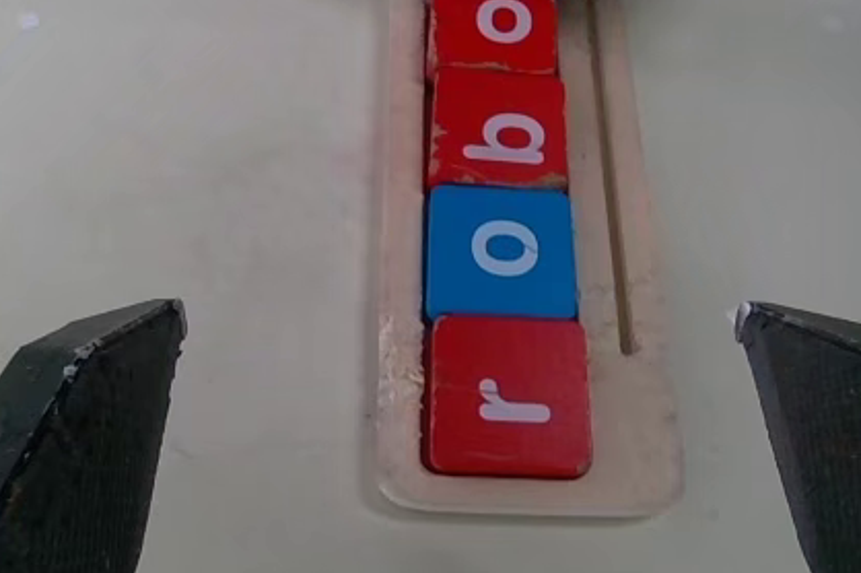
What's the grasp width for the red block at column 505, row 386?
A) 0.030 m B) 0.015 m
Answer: A) 0.030 m
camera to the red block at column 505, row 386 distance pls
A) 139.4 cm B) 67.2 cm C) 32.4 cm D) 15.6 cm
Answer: D) 15.6 cm
